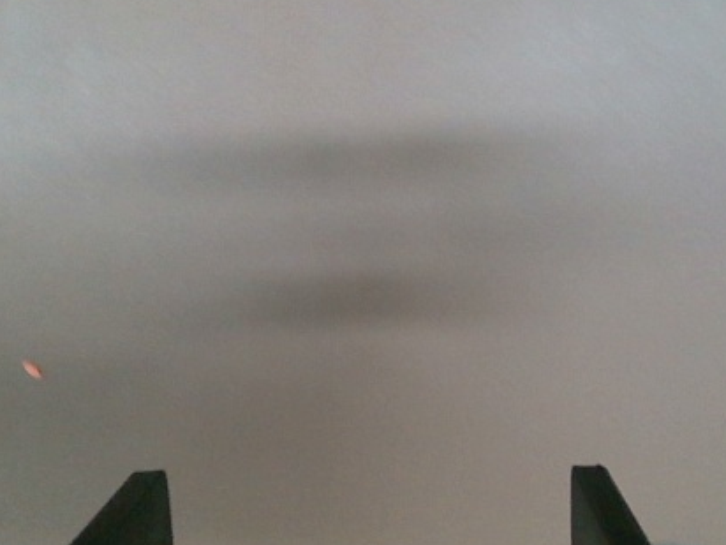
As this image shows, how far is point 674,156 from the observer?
410 mm

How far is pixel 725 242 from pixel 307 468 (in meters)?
0.334

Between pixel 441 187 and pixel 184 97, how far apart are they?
0.619ft

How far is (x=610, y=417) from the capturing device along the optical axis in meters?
0.461

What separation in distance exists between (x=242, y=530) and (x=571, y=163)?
1.224 feet

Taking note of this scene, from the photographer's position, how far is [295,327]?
1.633ft

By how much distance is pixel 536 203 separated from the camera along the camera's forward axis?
1.435 feet

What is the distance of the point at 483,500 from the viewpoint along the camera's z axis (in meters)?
0.497

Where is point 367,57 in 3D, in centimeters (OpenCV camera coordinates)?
(0.3, -14.1, 43.9)

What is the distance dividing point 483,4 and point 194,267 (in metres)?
0.271

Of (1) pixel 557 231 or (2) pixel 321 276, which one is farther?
(2) pixel 321 276

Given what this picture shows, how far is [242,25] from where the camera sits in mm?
453

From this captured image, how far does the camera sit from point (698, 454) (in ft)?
1.486

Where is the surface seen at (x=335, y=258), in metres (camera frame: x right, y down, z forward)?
(-0.018, -0.010, 0.478)

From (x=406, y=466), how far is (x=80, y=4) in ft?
1.310

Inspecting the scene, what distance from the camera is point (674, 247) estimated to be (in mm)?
424

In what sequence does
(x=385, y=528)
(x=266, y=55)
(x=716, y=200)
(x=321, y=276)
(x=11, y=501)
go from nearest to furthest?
1. (x=716, y=200)
2. (x=266, y=55)
3. (x=321, y=276)
4. (x=385, y=528)
5. (x=11, y=501)

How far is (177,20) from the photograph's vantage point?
46.2 cm

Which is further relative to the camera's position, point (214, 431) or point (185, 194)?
point (214, 431)

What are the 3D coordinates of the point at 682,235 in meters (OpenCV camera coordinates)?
(0.205, -0.023, 0.421)

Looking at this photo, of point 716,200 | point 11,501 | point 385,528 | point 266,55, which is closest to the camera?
point 716,200

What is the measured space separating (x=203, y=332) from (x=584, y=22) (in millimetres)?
340
